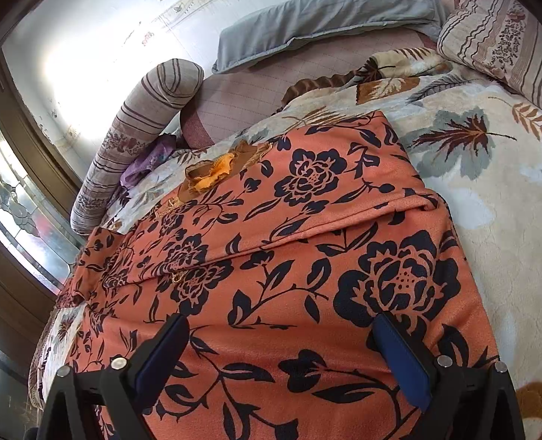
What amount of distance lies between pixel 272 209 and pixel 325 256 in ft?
0.257

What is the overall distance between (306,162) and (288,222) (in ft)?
0.273

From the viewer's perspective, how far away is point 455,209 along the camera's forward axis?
0.400 feet

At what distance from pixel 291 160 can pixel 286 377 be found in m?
0.210

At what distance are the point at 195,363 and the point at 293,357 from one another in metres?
0.064

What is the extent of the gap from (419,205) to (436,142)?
0.120 metres

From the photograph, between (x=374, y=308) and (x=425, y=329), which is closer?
(x=425, y=329)

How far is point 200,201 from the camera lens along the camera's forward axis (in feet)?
0.992

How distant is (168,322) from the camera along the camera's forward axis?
9.3 centimetres

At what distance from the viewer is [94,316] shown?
8.08 inches

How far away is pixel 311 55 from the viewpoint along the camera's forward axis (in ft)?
1.397

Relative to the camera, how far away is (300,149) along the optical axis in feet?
0.776

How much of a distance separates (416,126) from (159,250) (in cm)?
34.8

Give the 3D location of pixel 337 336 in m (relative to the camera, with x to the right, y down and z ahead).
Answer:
(0.032, 0.055, 0.096)

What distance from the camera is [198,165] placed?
0.378m

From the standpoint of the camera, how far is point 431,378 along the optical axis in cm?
4.7

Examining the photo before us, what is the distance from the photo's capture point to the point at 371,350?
8.5cm

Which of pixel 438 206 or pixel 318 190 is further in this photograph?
pixel 318 190

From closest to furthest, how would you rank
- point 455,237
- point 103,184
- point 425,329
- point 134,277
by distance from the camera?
point 425,329 → point 455,237 → point 134,277 → point 103,184

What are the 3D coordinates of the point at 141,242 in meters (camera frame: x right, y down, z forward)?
(-0.206, 0.031, 0.323)

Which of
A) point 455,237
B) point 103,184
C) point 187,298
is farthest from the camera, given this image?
point 103,184

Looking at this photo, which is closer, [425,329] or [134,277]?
[425,329]

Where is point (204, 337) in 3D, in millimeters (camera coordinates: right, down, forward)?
(-38, 65, 113)
